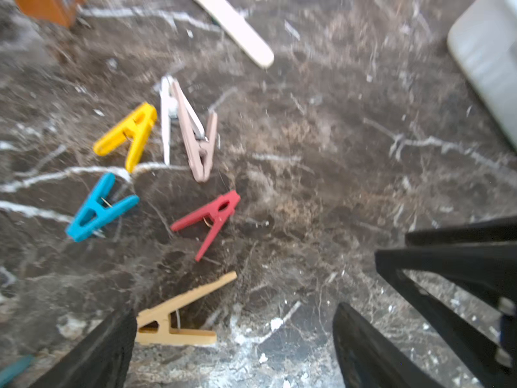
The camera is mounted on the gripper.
Which direction, as seen by the camera, would carry the red clothespin at [219, 209] toward the blue clothespin at [94, 216] rather than away from it: right or left?

left

Suppose a light puff of air blows the red clothespin at [219, 209] slightly toward the camera's left. Do the red clothespin at [219, 209] and the blue clothespin at [94, 216] end up further apart or closer together?

closer together

